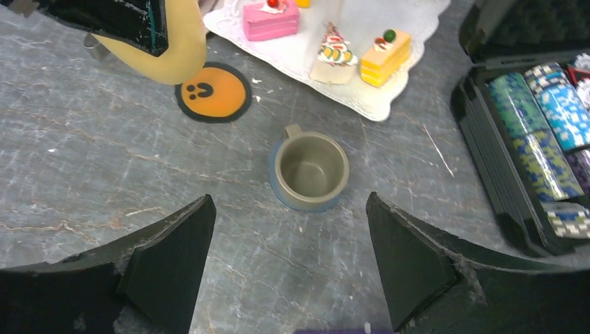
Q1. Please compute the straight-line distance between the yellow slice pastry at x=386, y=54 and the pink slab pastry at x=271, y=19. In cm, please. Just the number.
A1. 14.0

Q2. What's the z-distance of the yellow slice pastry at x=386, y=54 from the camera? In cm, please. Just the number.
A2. 34.0

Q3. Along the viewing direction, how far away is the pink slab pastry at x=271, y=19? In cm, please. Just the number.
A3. 35.4

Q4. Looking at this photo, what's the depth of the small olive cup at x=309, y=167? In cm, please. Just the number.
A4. 32.5

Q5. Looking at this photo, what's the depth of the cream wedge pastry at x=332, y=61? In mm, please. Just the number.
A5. 330

